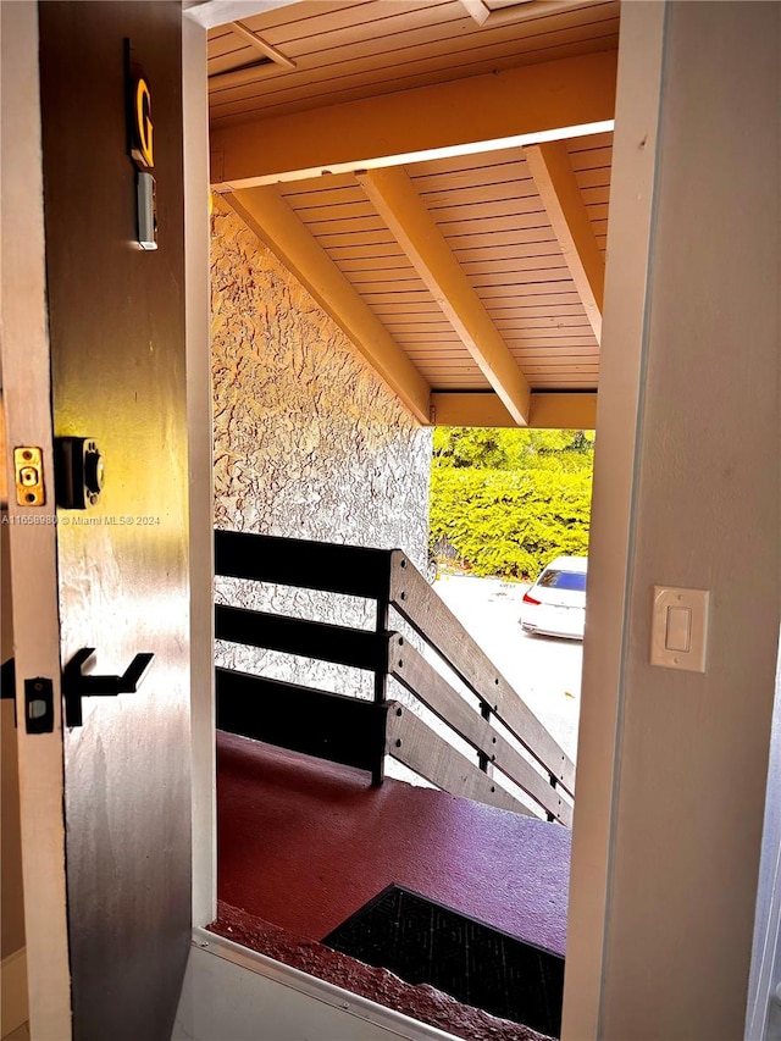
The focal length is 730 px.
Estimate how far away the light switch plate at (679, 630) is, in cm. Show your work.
Opposite edges: (678, 587), (679, 670)
Real size ≈ 11.7 cm
Size in the image = √((679 − 678)² + (670 − 587)²) = 83 px
Depth = focal length × real size ÷ size in the image = 730 × 11.7 ÷ 83 = 102.9 cm
